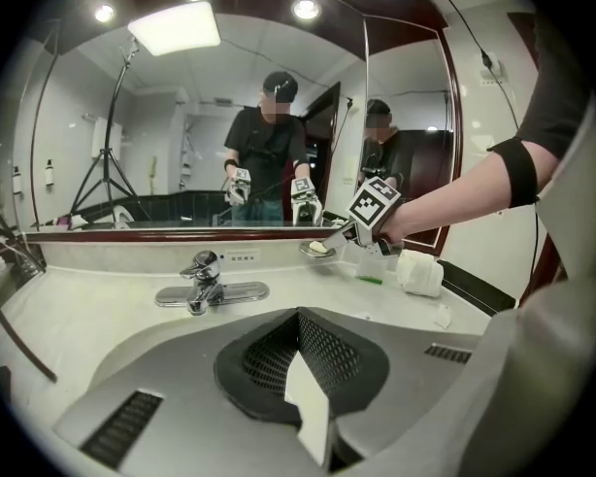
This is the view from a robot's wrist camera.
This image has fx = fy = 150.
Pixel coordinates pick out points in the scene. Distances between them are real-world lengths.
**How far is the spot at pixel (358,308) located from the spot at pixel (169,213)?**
201 cm

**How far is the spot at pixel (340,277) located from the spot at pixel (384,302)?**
16 cm

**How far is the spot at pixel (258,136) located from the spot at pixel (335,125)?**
58 cm

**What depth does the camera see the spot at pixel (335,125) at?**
91 cm

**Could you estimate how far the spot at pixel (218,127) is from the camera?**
167 cm

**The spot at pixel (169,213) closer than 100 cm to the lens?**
no

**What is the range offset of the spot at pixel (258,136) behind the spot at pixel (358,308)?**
48 cm

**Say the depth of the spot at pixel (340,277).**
46 cm

